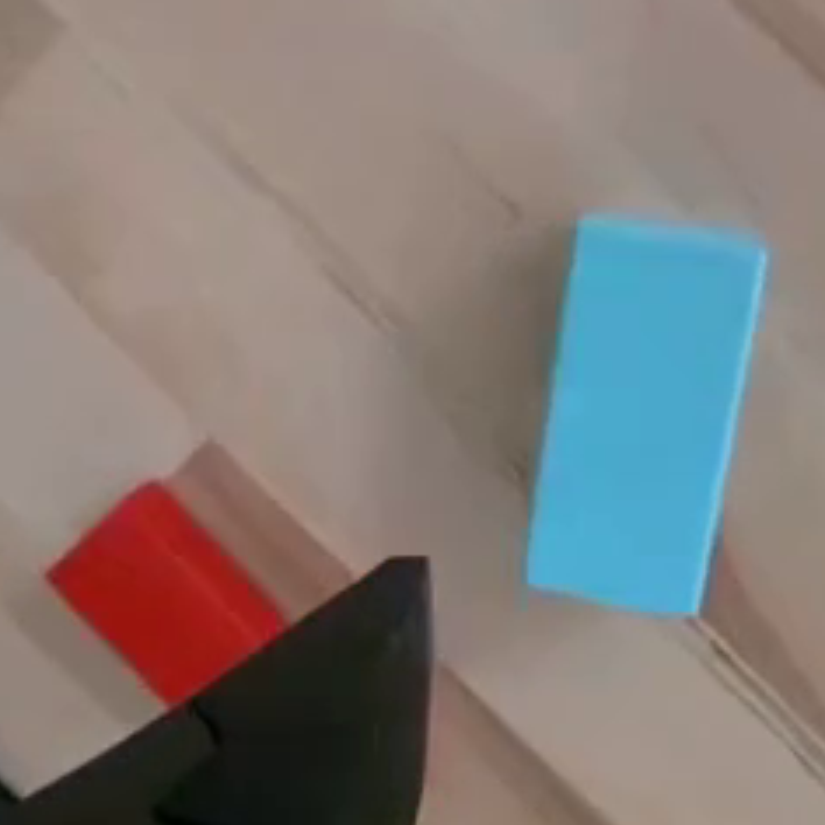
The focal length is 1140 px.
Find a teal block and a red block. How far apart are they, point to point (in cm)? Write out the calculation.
Teal block: pixel (641, 417), depth ~ 17.9 cm
Red block: pixel (166, 585), depth ~ 21.4 cm
Offset across the image ~ 9.3 cm
Depth offset = 21.4 - 17.9 = 3.5 cm
Distance = sqrt(offset across the image**2 + depth offset**2) = sqrt(9.3**2 + 3.5**2) = 9.9 cm
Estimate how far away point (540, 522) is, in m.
0.185
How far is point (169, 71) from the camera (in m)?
0.207
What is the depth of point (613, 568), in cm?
18.5
